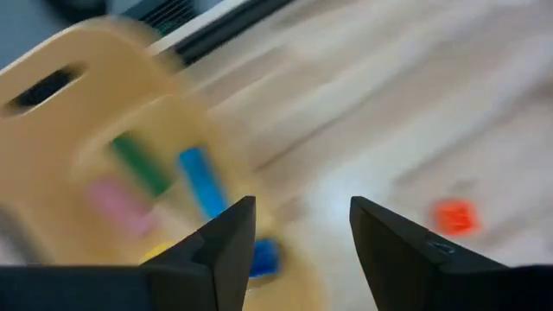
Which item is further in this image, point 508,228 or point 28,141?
point 508,228

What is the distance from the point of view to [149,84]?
0.902 ft

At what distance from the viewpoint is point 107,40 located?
20.2cm

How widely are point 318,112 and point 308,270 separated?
0.578 feet

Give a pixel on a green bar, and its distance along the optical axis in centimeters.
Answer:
(138, 164), 29.3 centimeters

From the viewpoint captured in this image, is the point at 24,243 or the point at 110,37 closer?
the point at 110,37

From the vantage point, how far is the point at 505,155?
316 millimetres

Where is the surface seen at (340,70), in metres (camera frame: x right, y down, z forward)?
(0.069, -0.098, 0.312)

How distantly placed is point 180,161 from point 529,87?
400 mm

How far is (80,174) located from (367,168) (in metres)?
0.314

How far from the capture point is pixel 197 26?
0.298 metres

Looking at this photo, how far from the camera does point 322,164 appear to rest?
312 mm

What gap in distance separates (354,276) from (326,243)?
0.049 metres

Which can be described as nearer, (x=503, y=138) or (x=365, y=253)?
(x=365, y=253)

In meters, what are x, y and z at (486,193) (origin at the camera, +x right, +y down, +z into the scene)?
(0.236, 0.039, 0.315)

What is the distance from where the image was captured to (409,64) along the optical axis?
31.4cm

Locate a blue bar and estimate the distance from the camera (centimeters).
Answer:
[200,180], 29.2 centimeters

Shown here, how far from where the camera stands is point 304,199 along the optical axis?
1.020 ft

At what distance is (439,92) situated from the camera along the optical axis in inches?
12.38
